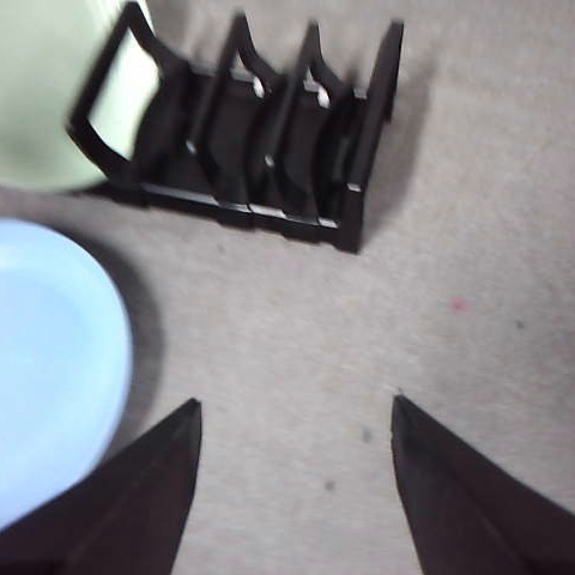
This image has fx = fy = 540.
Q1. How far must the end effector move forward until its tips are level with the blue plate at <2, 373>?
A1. The blue plate at <2, 373> is 189 millimeters ahead.

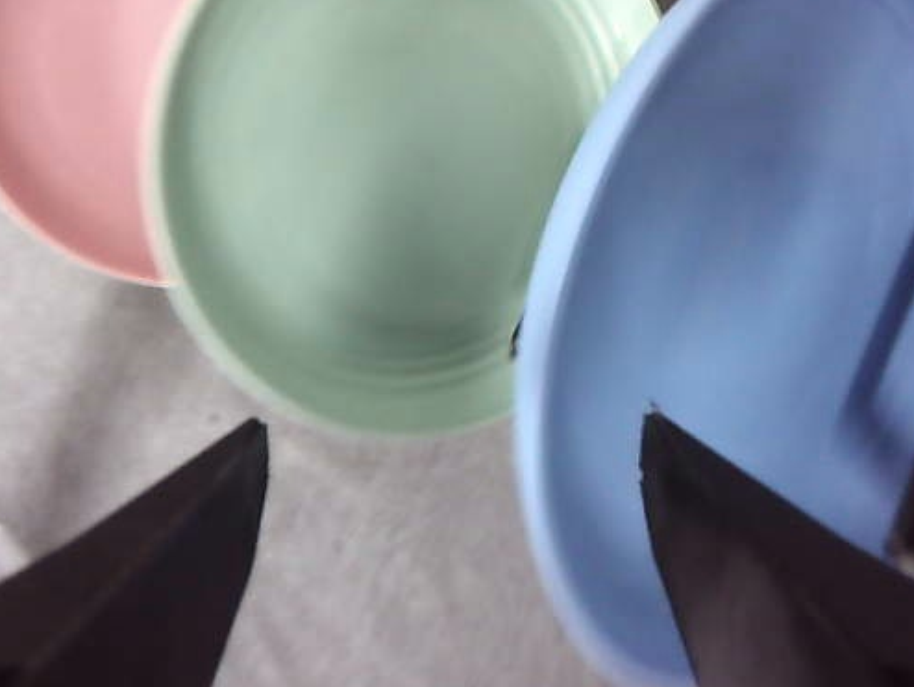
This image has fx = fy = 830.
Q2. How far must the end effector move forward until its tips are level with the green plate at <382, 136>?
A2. The green plate at <382, 136> is 188 millimeters ahead.

